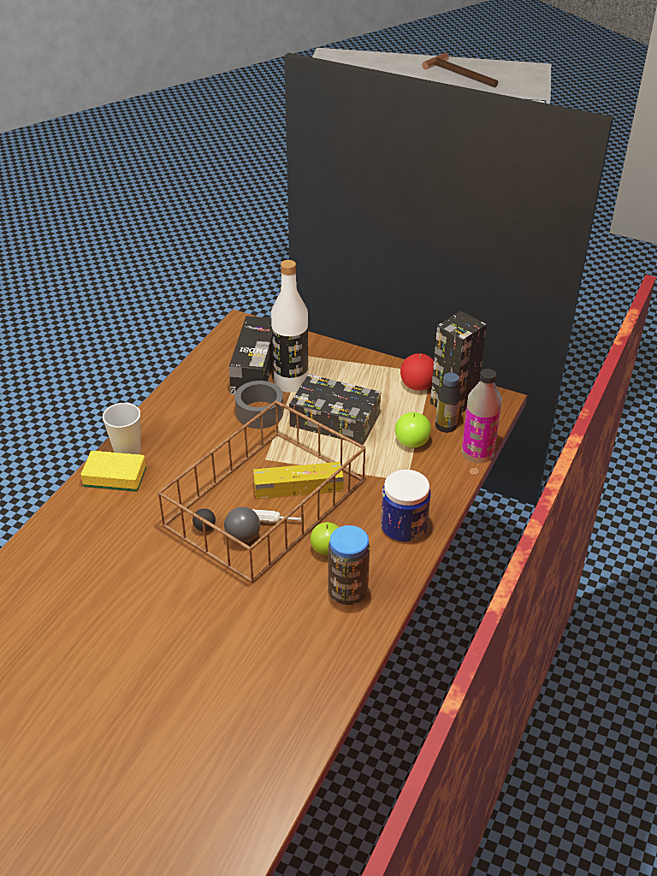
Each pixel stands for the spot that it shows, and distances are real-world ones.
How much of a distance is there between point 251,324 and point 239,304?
1312mm

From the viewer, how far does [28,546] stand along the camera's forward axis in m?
1.93

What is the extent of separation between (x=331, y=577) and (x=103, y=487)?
0.52 metres

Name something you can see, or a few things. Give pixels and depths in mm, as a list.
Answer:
- bottle (289,333): 2156 mm

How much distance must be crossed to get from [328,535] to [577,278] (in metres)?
0.94

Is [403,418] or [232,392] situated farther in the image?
[232,392]

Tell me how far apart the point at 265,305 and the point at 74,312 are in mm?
651

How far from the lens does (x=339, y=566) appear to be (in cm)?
175.8

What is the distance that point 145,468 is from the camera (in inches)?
81.63

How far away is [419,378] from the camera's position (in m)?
2.22

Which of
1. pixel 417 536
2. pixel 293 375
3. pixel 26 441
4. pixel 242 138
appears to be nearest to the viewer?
pixel 417 536

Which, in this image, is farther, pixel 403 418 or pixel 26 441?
pixel 26 441

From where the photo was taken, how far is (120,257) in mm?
3822

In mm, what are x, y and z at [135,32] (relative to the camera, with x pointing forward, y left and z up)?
(4690, 868, 1822)

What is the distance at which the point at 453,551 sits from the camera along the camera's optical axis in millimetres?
2755

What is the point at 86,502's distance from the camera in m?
2.01

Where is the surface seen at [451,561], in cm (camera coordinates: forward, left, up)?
(272.9, -32.1, -32.3)

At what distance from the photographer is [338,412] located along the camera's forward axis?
2.11 m
